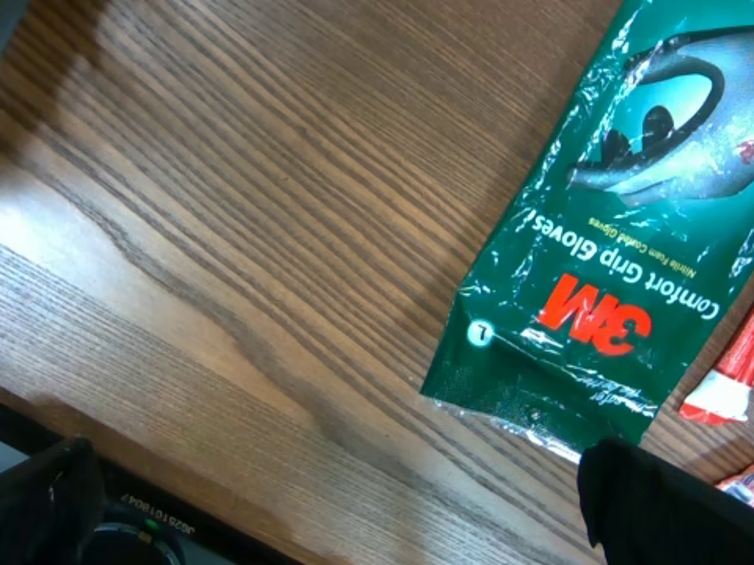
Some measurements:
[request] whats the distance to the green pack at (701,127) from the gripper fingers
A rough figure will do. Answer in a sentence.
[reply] The straight-line distance between the gripper tips and the green pack is 24 centimetres.
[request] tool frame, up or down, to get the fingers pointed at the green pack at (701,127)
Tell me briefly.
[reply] It's up in the gripper's frame.
